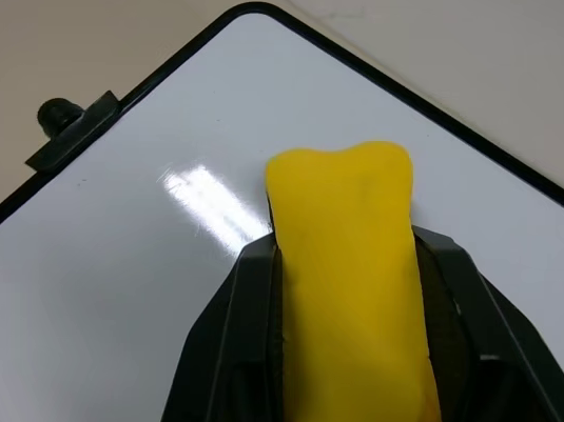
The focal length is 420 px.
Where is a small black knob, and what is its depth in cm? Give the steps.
Location: (58, 113)
Edge pixels: (41, 126), (71, 102)
Span in the image = √((71 - 41)² + (126 - 102)²) = 38 px
Physical span ≈ 1.2 cm
Distance = focal length · physical span / span in the image = 420 · 1.2 / 38 = 13.3 cm
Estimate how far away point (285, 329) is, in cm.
8.5
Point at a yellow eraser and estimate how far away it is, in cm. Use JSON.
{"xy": [361, 389], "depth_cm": 7.8}
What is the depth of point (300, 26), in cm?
13.7
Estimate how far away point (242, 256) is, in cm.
8.6
